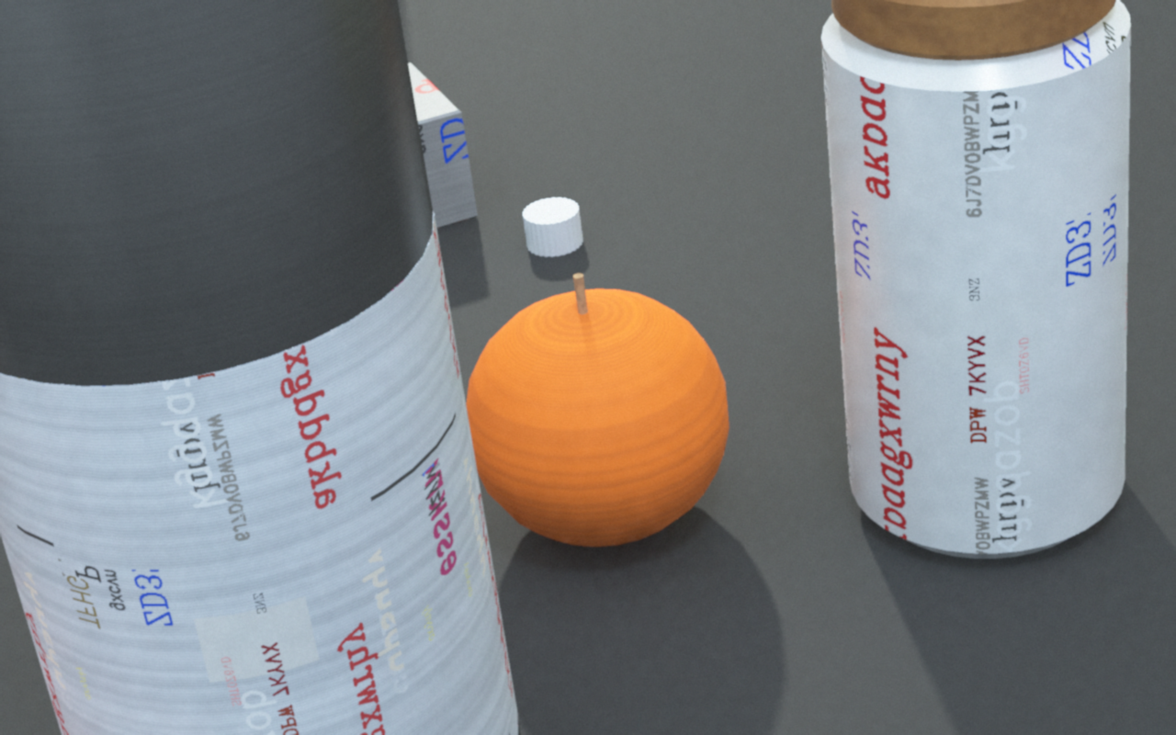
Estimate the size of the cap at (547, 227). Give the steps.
Actual size ≈ 1.8 cm
Edge pixels: (525, 231), (580, 223)
Apparent size = sqrt((580 - 525)^2 + (231 - 223)^2) = 56 px
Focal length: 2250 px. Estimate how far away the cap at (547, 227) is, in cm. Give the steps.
Depth = focal length * actual size / apparent size = 2250 * 1.8 / 56 = 72.3 cm
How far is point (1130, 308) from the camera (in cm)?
64.1
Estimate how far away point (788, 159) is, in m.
0.746
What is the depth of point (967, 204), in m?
0.493
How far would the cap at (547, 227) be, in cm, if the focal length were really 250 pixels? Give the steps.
Depth = focal length * actual size / apparent size = 250 * 1.8 / 56 = 8.0 cm
